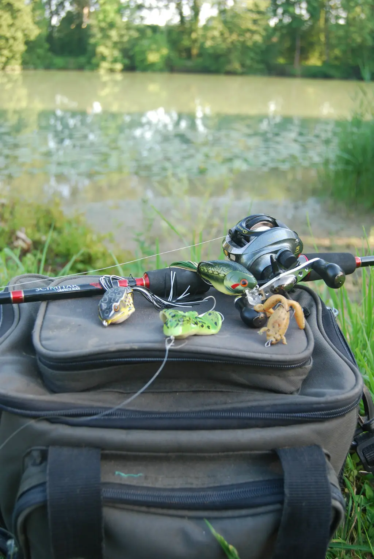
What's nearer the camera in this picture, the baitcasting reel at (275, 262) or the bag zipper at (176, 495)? The bag zipper.
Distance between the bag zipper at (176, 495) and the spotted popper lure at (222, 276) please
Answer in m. 0.184 meters.
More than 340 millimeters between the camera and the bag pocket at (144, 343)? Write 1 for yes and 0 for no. 1
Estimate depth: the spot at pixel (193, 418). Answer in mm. 568 millimeters.
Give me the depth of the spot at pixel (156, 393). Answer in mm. 591 millimeters.
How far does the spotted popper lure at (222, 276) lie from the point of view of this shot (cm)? 63.5 centimeters.
